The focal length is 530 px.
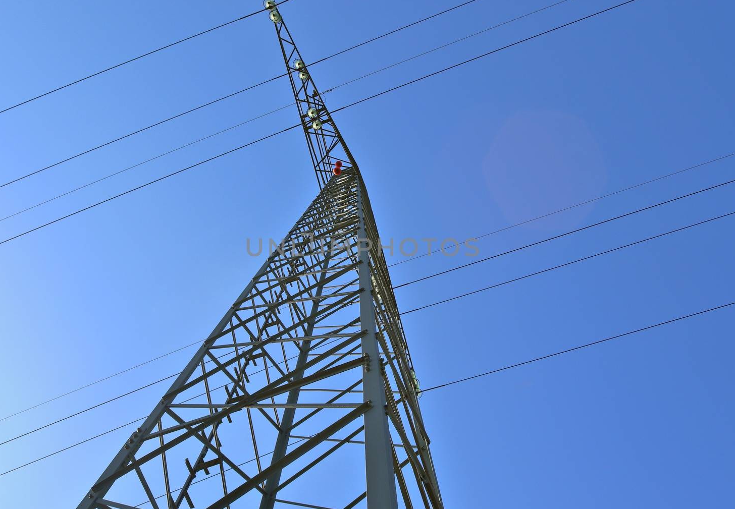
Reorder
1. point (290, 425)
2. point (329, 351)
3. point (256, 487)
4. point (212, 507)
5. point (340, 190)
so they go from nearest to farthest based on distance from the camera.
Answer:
point (212, 507) → point (256, 487) → point (329, 351) → point (290, 425) → point (340, 190)

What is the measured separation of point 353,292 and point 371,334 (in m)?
2.04

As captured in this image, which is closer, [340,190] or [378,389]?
[378,389]

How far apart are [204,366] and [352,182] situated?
9799mm

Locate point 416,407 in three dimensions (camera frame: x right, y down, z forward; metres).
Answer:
(0.55, 1.72, 5.99)

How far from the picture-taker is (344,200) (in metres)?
13.8

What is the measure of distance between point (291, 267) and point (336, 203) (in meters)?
4.21

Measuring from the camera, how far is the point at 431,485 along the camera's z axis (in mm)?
4524

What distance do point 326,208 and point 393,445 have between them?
9.43m

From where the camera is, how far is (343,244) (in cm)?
992

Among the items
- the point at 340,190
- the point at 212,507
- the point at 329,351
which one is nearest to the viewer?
the point at 212,507

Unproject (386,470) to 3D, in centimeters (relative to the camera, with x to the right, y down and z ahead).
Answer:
(12, 133, 329)

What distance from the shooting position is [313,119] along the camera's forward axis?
51.8 feet

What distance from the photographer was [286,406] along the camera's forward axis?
4798mm

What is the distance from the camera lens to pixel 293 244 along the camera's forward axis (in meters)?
11.1

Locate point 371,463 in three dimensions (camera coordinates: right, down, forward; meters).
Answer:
(0.02, 1.33, 3.41)

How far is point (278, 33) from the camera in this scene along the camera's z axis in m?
16.7

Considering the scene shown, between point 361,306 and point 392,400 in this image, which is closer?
point 392,400

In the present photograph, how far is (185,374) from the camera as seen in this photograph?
21.1ft

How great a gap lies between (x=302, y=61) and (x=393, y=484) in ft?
49.9

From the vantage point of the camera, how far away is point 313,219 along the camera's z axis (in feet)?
42.5

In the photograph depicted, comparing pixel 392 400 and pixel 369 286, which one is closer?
pixel 392 400

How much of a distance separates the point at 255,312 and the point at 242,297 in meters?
0.34
